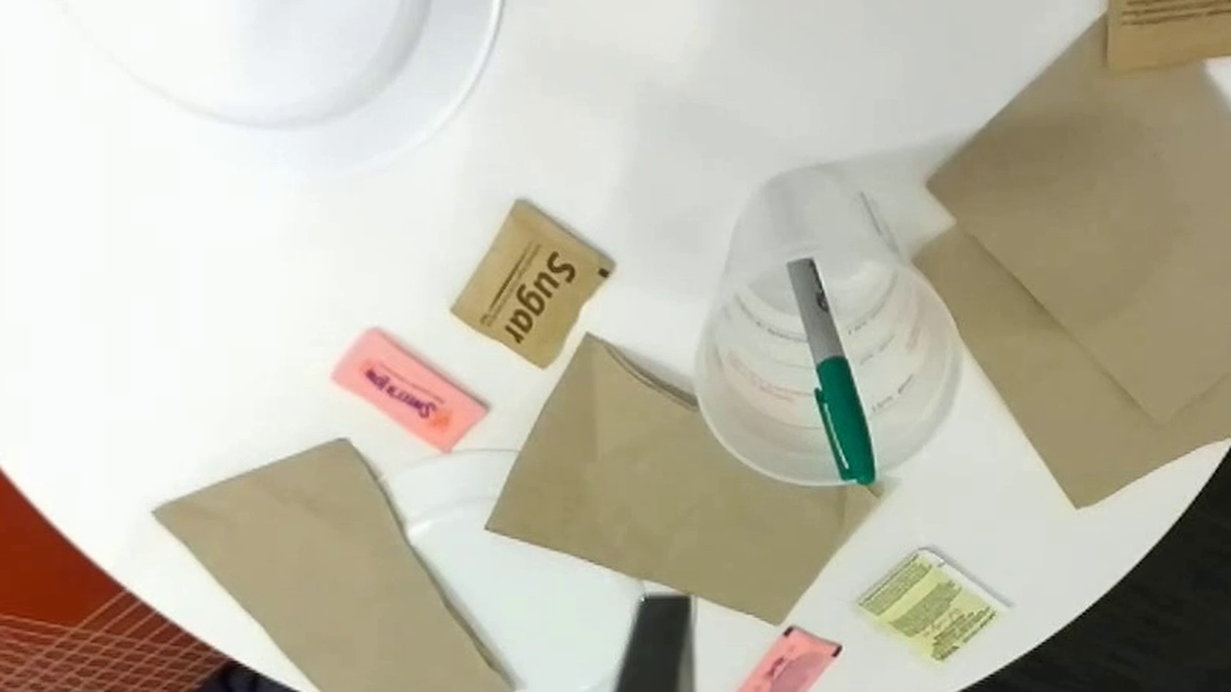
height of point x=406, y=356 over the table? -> It's 0.0 inches up.
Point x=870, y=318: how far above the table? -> Its height is 0.8 inches.
